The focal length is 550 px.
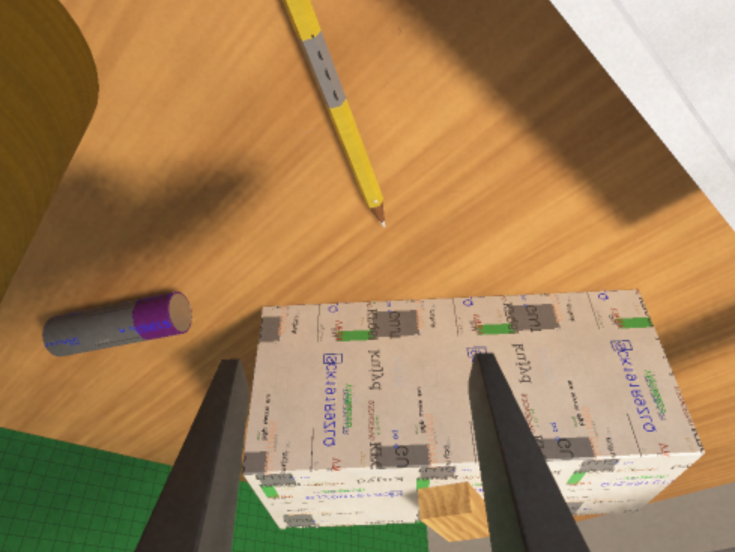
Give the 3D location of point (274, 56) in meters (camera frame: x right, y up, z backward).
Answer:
(-0.030, 0.071, -0.177)

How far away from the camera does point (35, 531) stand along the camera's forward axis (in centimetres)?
50.6

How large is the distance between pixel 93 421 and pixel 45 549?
0.650 ft

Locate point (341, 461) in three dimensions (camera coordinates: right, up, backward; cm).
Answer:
(-1.1, -7.8, -23.7)

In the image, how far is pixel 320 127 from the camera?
199 mm

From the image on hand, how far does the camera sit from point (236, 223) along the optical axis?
0.239 meters

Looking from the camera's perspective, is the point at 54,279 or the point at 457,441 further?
the point at 54,279

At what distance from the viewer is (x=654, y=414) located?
0.790 ft

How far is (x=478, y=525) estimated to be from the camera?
0.259 metres

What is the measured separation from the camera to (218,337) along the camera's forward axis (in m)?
0.312

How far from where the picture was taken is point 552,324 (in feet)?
0.891

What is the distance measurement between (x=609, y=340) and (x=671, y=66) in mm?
133

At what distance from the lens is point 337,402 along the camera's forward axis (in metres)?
0.253

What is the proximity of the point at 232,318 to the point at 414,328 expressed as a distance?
9.8 centimetres

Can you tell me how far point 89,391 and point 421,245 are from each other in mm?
246
